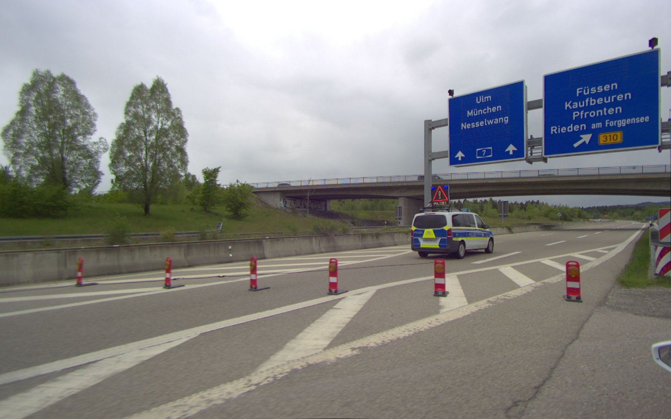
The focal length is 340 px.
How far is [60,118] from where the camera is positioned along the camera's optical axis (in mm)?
32828

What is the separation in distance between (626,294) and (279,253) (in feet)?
40.1

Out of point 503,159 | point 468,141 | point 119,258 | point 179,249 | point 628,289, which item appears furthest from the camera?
point 468,141

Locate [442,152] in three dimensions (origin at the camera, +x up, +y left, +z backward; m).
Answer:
(4.64, -8.44, -27.83)

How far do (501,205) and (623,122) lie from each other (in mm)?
25184

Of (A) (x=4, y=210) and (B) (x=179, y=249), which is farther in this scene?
(A) (x=4, y=210)

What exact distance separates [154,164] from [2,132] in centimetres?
1297

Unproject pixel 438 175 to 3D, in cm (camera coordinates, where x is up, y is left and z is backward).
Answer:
(577, -1673, -5711)

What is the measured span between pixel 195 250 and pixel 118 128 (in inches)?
1154

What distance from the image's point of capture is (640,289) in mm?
7578

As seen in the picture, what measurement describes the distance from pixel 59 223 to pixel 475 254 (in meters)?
30.9

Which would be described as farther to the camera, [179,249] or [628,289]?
[179,249]

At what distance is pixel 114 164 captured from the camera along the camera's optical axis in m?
33.5

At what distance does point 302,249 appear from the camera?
16.9 m

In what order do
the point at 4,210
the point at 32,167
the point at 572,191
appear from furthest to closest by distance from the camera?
the point at 572,191 > the point at 32,167 > the point at 4,210

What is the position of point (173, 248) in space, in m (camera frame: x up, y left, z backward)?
(-1.25, 5.92, -12.41)

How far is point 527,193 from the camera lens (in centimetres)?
6318

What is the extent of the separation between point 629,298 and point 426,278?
4.11 meters

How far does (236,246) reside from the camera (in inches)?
564

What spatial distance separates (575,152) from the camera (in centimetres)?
2068

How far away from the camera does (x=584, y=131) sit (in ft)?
66.9

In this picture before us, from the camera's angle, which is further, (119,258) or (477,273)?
(119,258)

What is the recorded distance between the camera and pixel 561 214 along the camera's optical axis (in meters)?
70.1
